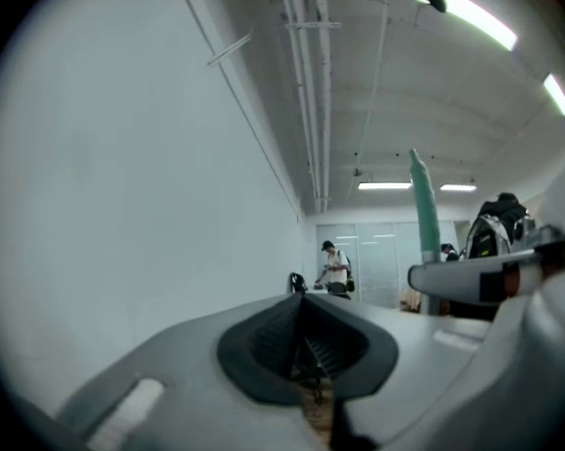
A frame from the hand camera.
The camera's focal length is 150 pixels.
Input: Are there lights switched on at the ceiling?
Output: Yes, there are bright lights on the ceiling.
Input: Which is nearer to us in this shot, the spot located at (423, 208) or pixel (407, 231)? Reply in plain English.
Output: I'd say the spot located at (423, 208).
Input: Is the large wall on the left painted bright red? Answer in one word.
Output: No
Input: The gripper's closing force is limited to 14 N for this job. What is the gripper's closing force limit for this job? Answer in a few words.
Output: 14 N
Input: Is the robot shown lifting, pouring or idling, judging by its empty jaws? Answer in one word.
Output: Idling
